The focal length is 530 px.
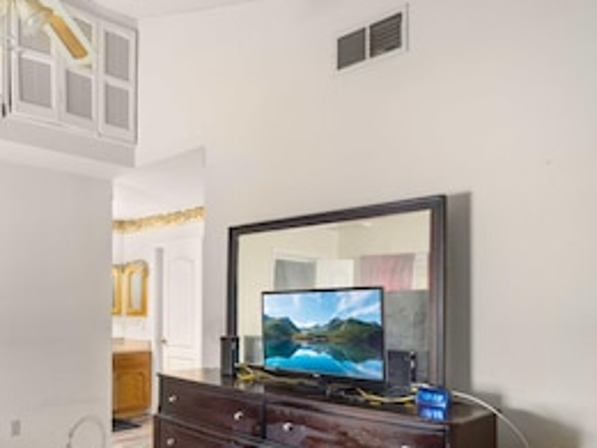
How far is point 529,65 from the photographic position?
279cm

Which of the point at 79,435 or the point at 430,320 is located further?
the point at 79,435

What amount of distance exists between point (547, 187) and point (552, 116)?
29cm

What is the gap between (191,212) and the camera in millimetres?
5805

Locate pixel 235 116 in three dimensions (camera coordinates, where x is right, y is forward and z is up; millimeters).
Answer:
(-474, 3668, 680)

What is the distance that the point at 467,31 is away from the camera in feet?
9.67

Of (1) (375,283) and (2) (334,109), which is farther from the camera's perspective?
(2) (334,109)

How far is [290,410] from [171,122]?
244 cm

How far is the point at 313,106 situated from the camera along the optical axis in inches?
132

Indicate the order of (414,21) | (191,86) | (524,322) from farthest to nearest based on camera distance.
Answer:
(191,86) → (414,21) → (524,322)

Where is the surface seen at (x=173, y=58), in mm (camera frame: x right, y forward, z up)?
(-977, 4047, 1190)

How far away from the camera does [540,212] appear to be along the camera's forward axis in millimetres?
2646

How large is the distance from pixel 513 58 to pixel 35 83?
2800 mm

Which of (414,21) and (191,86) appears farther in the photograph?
(191,86)

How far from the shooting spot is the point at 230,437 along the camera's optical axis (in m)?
2.59

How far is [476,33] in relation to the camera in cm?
292

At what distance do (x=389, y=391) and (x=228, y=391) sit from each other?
29.5 inches

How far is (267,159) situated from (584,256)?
66.3 inches

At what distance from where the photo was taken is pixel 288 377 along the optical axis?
9.59 ft

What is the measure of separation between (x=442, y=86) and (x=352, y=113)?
1.47 ft

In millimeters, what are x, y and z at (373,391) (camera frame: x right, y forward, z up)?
(309, 2624, -806)

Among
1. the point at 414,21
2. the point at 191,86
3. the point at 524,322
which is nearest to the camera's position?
the point at 524,322

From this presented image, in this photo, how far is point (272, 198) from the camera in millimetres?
3407
